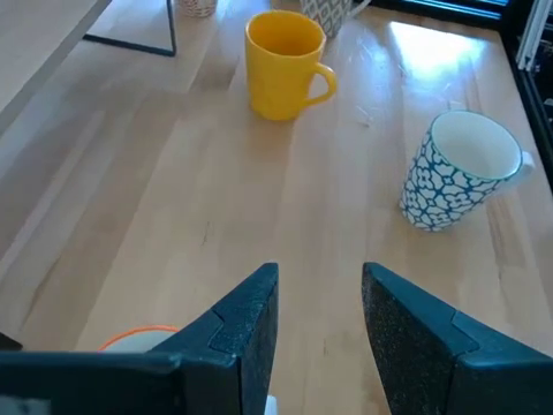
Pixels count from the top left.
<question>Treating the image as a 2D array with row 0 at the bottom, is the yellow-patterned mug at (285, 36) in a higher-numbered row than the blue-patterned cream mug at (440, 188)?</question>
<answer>yes</answer>
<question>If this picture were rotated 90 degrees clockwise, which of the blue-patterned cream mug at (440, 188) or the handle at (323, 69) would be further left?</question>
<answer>the blue-patterned cream mug</answer>
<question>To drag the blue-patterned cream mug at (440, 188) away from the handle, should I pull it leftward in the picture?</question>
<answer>no</answer>
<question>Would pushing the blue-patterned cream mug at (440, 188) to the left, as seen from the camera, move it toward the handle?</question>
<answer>yes</answer>
